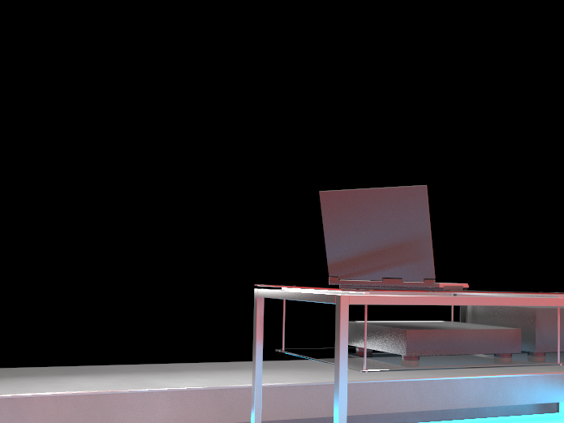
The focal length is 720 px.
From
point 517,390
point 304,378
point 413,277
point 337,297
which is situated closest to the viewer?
point 337,297

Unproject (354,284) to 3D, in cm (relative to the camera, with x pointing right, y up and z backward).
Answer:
(21, -22, -214)

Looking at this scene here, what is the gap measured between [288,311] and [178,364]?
0.70 metres

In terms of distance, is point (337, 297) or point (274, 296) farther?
point (274, 296)

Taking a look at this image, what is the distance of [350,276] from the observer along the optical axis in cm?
215

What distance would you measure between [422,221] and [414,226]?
30 mm

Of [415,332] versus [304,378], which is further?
[304,378]

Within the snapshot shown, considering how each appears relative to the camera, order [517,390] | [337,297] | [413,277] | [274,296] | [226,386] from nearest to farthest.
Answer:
[337,297] → [413,277] → [274,296] → [226,386] → [517,390]

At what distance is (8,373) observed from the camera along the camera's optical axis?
10.4 ft

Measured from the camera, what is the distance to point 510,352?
88.9 inches

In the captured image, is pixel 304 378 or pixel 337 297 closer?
pixel 337 297

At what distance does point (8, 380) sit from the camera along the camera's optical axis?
2.97 m

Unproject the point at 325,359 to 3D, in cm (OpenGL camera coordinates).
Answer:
(13, -43, -209)

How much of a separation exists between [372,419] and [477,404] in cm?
52

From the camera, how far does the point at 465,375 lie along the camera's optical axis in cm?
357

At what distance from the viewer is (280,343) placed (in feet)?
13.0

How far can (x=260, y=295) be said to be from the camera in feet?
7.47

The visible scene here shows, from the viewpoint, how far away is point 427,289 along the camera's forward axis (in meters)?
2.09

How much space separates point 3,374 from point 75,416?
0.62 m

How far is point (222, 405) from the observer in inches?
116

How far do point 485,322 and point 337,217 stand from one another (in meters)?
0.76

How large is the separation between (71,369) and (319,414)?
3.95 feet

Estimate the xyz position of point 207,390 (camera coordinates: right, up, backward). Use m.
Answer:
(-0.31, -0.74, -2.93)
